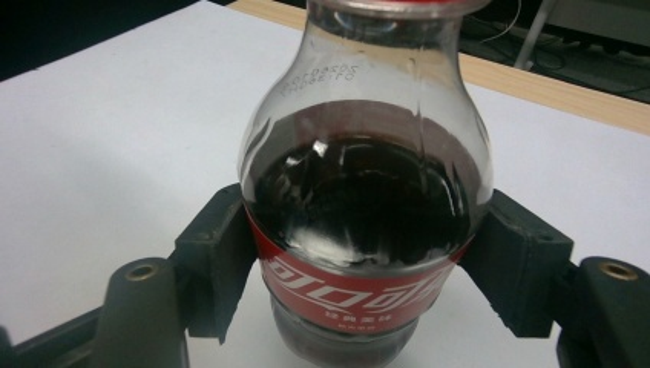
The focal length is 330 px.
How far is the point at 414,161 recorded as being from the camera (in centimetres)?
6.5

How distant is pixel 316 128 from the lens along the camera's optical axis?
6.7cm

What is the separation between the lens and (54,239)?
0.226m

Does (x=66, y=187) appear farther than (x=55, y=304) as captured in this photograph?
Yes

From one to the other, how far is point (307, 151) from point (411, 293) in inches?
1.55

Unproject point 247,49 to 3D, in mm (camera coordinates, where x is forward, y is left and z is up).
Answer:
(403, 93, 162)

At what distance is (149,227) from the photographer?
230 mm

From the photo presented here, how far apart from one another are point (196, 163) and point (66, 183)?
0.334 feet

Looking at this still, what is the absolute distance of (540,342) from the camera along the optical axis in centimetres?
17.2

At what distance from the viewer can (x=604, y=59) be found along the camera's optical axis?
153.0cm

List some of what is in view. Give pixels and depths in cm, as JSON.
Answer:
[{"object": "small cola bottle", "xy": [365, 190], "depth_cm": 6.5}]

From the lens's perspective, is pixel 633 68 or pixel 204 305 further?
pixel 633 68

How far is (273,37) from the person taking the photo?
1.381 ft

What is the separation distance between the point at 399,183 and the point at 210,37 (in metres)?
0.439

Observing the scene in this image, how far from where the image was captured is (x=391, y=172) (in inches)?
2.57

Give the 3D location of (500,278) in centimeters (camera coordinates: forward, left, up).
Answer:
(8.0, -4.3, -2.3)

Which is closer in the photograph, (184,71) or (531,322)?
(531,322)
